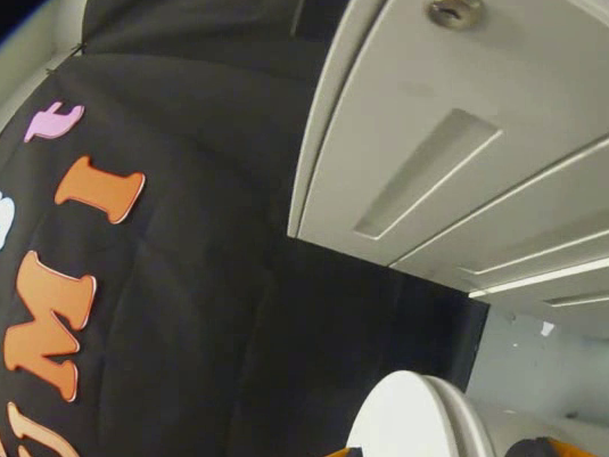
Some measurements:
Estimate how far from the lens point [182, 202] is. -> 1103 mm
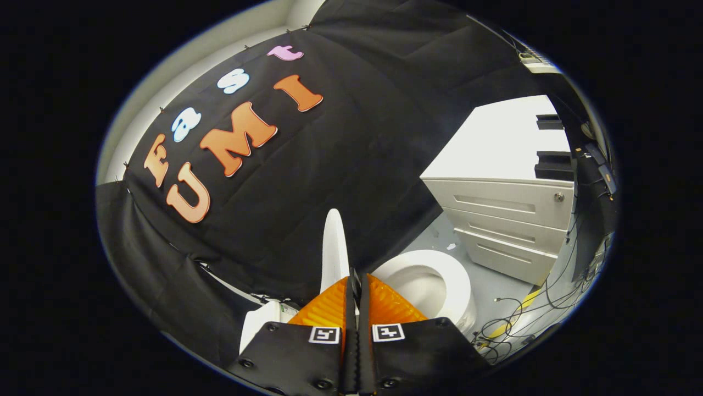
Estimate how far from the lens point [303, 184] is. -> 979 mm
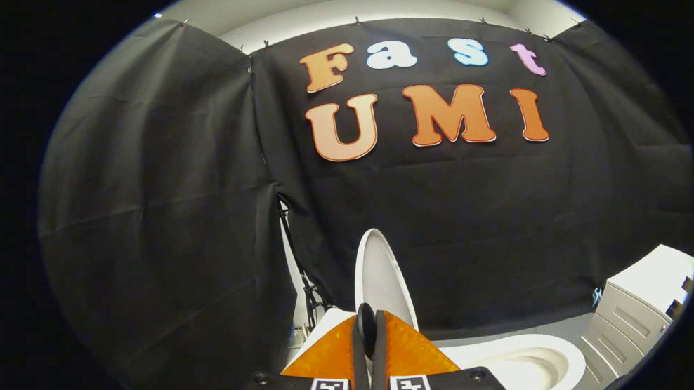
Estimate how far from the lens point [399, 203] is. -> 1035 mm
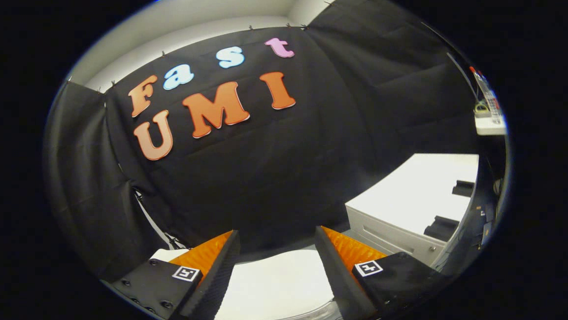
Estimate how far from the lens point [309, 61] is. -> 1088 mm
